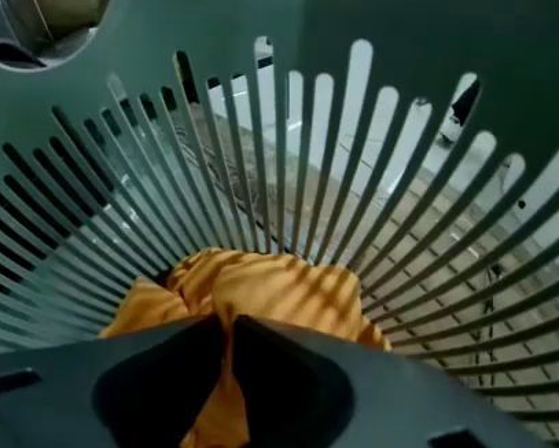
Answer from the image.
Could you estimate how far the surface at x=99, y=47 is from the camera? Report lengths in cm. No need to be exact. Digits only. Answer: 5
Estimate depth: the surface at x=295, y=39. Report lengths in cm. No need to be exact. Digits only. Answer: 7
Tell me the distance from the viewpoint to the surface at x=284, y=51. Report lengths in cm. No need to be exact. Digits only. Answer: 7
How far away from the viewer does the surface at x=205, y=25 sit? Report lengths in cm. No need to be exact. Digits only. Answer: 6
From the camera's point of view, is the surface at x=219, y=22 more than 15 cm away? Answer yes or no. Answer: no
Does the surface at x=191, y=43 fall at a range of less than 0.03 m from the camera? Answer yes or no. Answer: no
